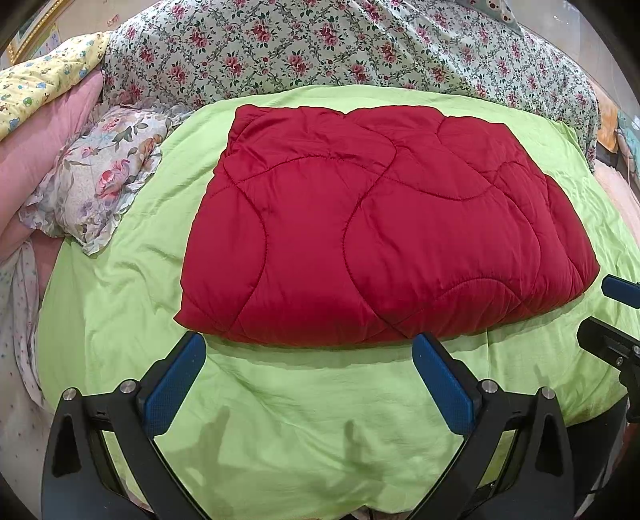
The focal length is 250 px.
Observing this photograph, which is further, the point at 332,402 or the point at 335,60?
the point at 335,60

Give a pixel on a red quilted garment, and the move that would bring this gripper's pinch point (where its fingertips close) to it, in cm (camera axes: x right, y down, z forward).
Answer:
[376,228], offset (5.2, -6.1, 5.3)

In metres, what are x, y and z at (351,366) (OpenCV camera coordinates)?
(0.039, 0.098, 0.214)

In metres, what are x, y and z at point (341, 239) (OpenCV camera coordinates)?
(0.024, -0.017, 0.184)

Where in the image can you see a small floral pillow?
(100,176)

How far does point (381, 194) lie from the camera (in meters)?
0.198

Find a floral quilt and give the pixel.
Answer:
(360,43)

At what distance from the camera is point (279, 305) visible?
0.576 feet

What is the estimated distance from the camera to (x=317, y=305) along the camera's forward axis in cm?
17.3

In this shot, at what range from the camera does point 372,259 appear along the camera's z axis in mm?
174

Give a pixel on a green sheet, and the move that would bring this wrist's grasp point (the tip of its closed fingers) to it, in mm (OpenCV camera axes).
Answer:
[303, 419], offset (-5, 110, 63)

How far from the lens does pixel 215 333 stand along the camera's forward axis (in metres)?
0.197

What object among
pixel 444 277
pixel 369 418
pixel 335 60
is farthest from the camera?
pixel 335 60

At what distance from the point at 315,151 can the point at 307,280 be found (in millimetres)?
141

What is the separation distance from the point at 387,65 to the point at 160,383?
66.6 cm

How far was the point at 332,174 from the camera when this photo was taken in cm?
21.5

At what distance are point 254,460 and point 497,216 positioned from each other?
1.044 feet

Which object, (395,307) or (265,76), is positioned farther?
(265,76)

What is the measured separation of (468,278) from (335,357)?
138mm

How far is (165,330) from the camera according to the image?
24.3 centimetres

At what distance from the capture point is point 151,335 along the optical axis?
24.0cm
